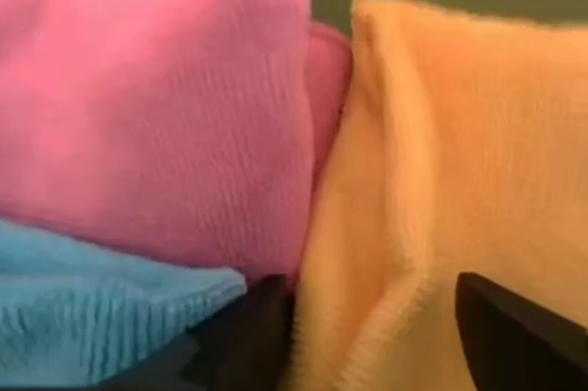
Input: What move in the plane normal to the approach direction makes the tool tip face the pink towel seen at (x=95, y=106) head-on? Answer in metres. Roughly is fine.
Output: left: 0.06 metres, up: 0.04 metres
